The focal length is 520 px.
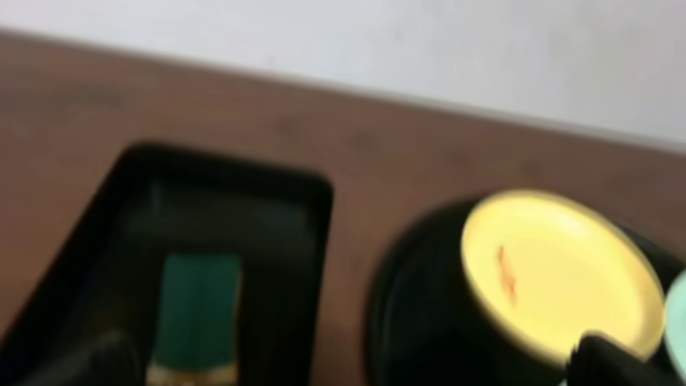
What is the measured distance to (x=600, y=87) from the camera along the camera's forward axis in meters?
0.65

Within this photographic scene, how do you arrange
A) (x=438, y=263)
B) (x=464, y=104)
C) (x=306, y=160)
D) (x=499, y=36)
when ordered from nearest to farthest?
(x=438, y=263) → (x=306, y=160) → (x=499, y=36) → (x=464, y=104)

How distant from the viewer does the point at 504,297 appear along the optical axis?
44.8 centimetres

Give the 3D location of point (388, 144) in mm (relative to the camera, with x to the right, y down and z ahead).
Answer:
(52, -55, 588)

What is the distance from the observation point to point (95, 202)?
411mm

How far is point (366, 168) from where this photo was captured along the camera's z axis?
55.1 cm

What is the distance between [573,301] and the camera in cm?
45.6

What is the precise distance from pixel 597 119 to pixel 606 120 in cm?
1.4

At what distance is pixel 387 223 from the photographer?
498 millimetres

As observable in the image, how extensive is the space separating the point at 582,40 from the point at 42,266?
1.975 ft

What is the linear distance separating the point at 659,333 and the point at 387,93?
0.40 m

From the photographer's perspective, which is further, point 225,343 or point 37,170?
point 37,170

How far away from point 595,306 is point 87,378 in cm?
46.5

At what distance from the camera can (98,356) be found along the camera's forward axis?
84mm

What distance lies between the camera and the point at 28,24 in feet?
2.05

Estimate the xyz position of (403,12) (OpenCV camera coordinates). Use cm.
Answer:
(7.0, -20.9, 59.3)

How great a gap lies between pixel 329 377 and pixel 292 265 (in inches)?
3.96

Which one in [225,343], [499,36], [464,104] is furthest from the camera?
[464,104]

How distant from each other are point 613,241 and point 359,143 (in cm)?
27.7

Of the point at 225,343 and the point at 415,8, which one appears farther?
the point at 415,8

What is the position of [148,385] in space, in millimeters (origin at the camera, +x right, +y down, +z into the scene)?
(-127, 125, 345)

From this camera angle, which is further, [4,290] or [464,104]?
[464,104]

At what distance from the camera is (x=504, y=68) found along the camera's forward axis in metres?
0.63
